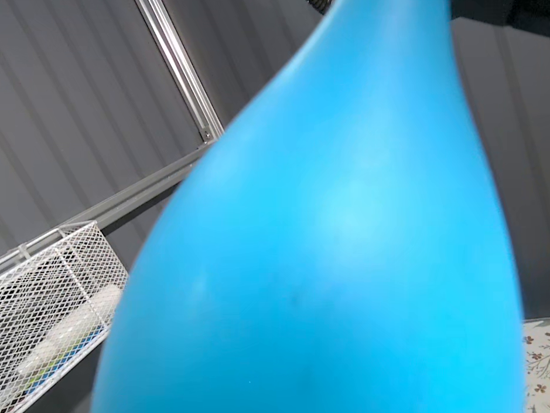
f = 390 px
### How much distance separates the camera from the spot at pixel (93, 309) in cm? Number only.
43.6

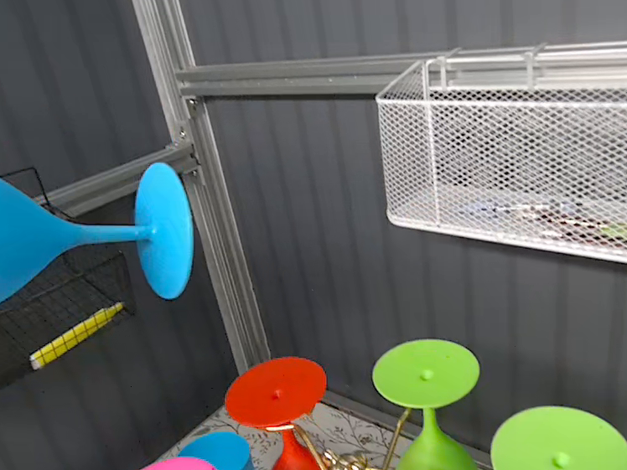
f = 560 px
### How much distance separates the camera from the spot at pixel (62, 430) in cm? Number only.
79.1

